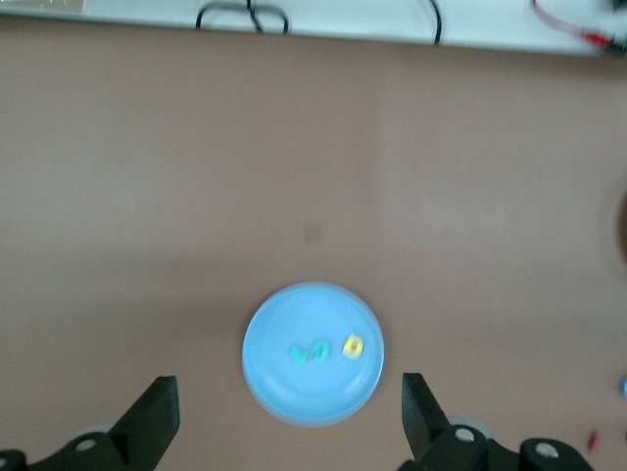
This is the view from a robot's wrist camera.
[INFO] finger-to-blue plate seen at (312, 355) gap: 40.5cm
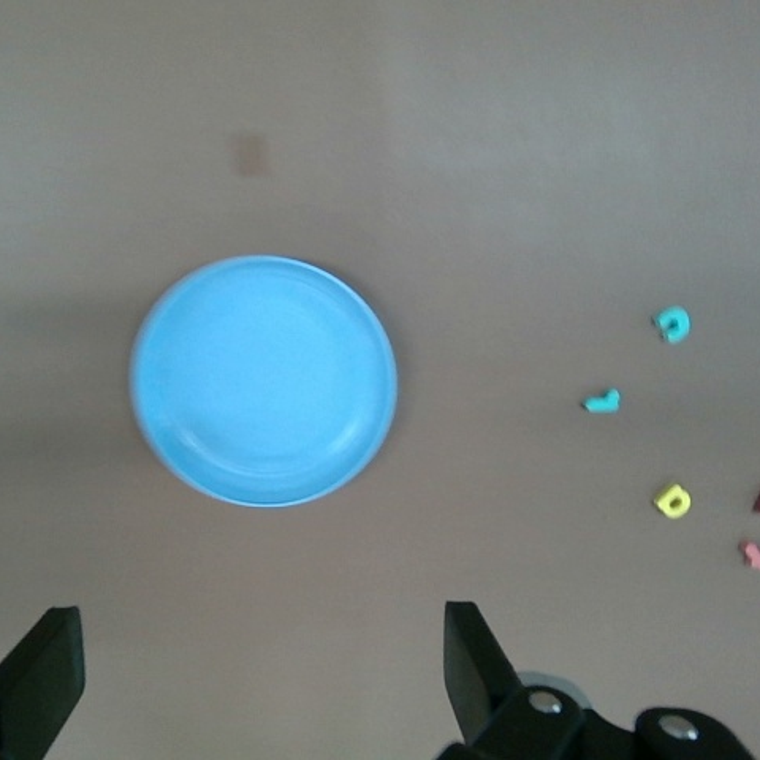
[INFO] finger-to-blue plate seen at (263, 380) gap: 33.2cm
